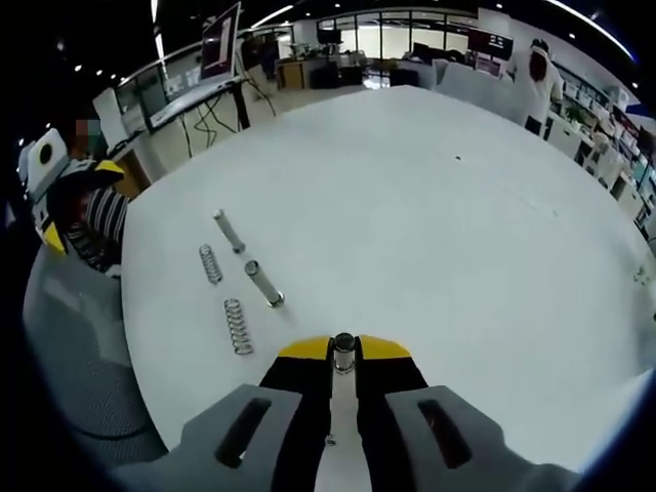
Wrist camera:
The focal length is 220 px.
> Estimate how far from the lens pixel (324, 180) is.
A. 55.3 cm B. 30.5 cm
B.
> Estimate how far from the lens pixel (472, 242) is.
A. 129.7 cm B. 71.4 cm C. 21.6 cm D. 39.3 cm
C.
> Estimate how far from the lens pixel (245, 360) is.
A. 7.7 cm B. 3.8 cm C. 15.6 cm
C.
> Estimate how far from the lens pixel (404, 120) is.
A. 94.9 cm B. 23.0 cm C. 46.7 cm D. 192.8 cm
C.
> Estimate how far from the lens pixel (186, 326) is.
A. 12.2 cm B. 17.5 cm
B.
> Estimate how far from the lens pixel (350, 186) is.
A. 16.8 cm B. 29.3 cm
B.
